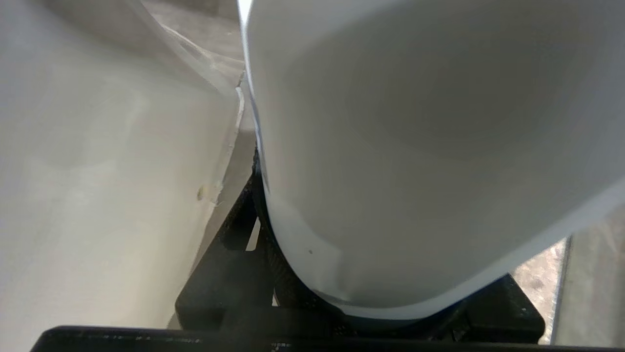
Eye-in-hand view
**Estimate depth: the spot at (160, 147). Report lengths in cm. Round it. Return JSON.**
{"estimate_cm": 26}

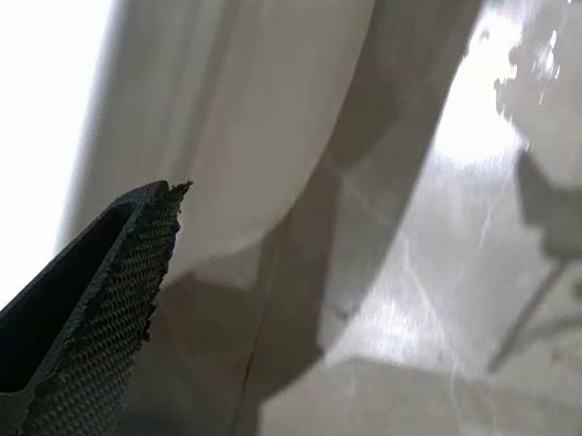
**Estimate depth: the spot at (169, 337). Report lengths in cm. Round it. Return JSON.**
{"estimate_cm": 67}

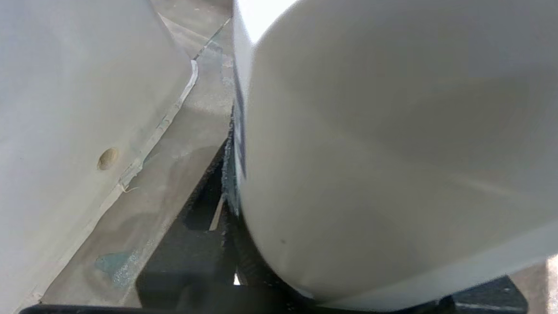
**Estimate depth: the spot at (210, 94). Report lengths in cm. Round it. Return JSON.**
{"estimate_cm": 32}

